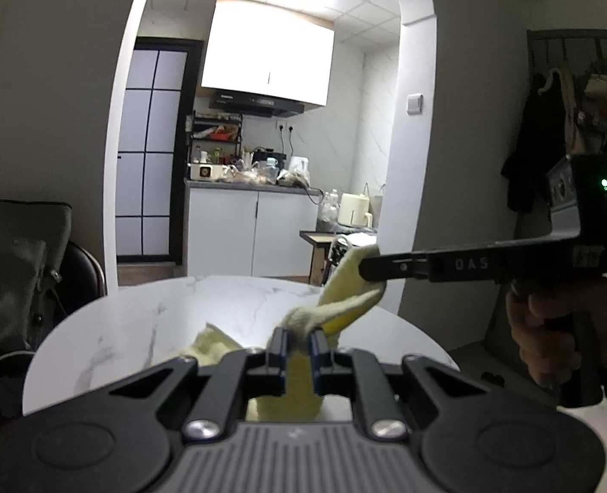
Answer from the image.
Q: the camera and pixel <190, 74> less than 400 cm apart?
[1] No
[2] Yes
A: [2]
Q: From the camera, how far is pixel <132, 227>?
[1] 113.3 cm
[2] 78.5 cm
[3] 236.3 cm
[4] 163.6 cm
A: [3]
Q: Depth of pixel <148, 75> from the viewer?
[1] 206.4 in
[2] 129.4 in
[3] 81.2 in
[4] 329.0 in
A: [3]
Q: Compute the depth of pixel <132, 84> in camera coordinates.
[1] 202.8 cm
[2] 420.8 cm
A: [1]
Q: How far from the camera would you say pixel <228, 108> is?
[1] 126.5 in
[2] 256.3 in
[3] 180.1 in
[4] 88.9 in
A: [4]
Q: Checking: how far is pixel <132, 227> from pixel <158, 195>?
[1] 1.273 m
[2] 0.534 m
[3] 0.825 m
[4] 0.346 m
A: [4]
